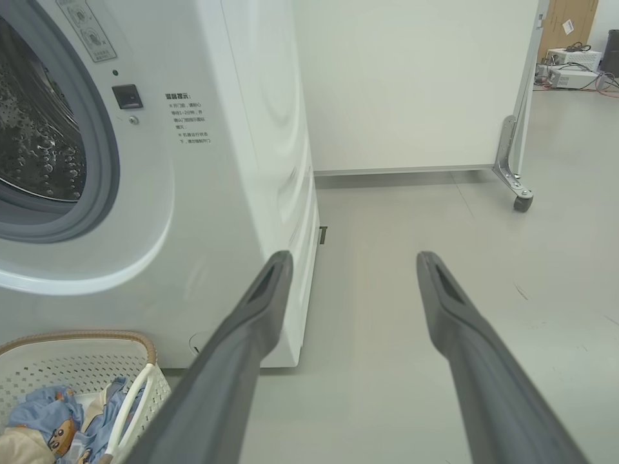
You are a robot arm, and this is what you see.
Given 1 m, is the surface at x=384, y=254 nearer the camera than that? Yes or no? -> yes
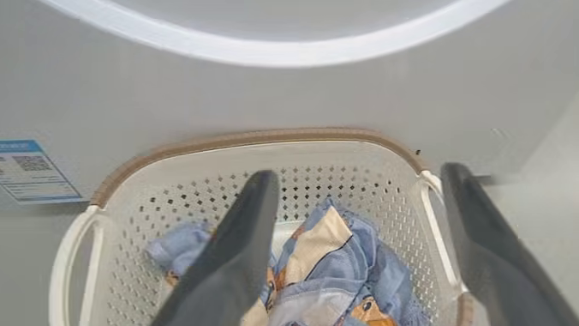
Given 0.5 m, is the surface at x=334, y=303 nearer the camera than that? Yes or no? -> yes
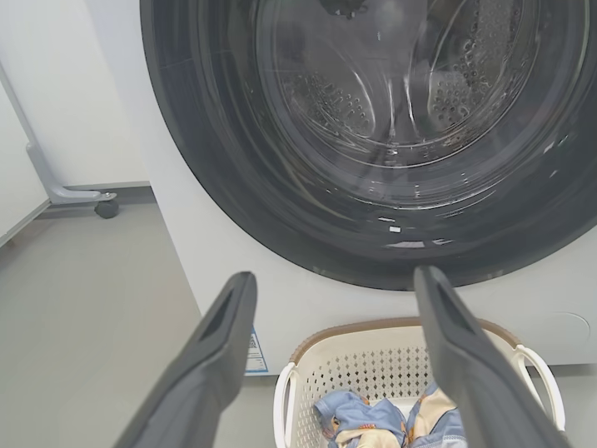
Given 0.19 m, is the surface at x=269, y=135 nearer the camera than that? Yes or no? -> no
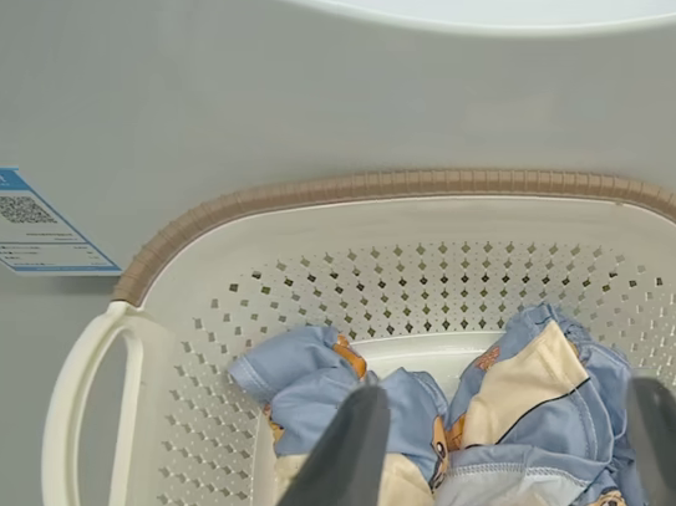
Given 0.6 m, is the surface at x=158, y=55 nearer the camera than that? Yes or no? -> yes
